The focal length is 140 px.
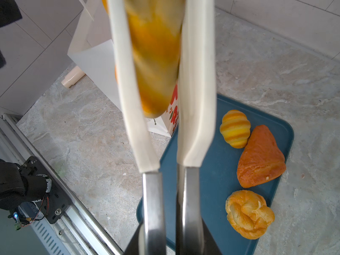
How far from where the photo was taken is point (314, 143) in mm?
353

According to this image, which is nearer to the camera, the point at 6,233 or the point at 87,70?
the point at 87,70

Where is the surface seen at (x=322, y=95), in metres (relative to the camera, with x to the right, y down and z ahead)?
(0.397, -0.077, 0.385)

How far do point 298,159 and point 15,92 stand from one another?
87.9cm

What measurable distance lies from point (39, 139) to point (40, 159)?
6.5 cm

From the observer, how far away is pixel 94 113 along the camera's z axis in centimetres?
45.9

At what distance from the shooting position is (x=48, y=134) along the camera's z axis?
0.459 m

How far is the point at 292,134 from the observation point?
1.156ft

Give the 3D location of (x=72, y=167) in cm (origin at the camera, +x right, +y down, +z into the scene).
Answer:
(-28.8, 11.0, 41.6)

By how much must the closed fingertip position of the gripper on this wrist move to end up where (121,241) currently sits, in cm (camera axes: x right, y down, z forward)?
(-11.9, 21.2, 25.0)

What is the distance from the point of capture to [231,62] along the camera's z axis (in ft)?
1.470

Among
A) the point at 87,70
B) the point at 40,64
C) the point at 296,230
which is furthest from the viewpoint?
the point at 40,64

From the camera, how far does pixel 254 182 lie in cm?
31.8

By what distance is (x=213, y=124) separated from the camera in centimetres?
5.8

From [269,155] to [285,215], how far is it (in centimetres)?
13.7

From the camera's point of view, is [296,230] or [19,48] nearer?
[296,230]

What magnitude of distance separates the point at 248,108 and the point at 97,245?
20.21 inches

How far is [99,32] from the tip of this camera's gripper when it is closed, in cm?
25.5

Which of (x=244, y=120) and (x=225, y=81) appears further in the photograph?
(x=225, y=81)

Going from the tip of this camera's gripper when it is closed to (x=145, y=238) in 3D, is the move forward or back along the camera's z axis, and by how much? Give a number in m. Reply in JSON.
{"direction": "back", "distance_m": 0.035}

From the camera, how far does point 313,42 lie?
0.435 m

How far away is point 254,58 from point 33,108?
740 mm

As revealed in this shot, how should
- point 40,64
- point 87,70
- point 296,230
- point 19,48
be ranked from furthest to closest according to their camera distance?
point 40,64 → point 19,48 → point 296,230 → point 87,70

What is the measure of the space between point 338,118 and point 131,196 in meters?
0.554

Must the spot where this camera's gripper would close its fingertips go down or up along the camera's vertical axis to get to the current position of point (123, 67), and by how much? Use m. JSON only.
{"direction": "up", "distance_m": 0.077}

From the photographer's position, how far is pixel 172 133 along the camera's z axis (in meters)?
0.395

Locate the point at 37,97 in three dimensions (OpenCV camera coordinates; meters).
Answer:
(-0.503, -0.107, 0.550)
